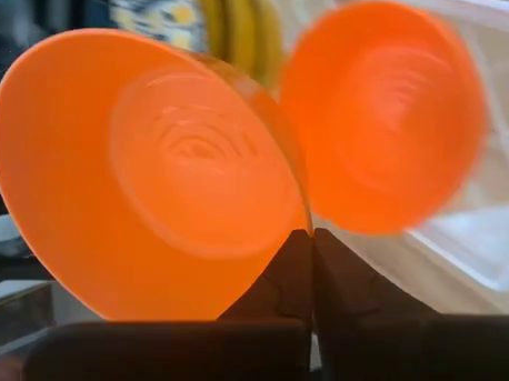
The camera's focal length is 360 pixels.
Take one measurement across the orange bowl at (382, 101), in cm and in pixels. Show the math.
Real size ≈ 11.3 cm
Opposite edges: (355, 4), (418, 222)
Size in pixels = √((418 - 355)² + (222 - 4)²) = 227 px
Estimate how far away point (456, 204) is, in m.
0.217
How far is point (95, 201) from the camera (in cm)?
15.9
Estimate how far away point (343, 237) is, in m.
0.470
